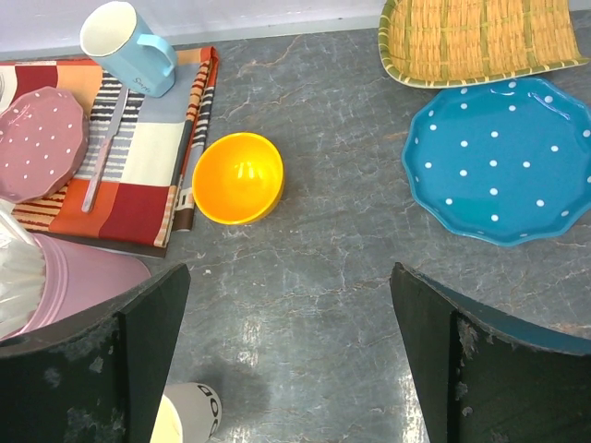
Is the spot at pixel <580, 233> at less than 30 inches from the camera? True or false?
True
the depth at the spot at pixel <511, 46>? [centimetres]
41.2 centimetres
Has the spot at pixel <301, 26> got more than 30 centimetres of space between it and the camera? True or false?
True
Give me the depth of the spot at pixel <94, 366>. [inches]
3.1 inches
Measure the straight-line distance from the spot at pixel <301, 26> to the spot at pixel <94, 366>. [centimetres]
55.3 centimetres
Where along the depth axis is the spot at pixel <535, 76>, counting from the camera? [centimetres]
39.4 centimetres
